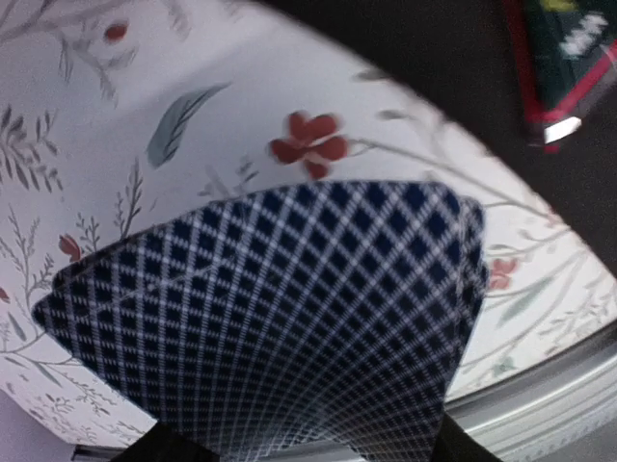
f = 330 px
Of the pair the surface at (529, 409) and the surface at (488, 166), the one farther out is the surface at (529, 409).
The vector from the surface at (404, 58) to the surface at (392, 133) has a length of 20 millimetres.
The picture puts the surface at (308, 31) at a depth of 69 millimetres.
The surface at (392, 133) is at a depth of 80 millimetres.
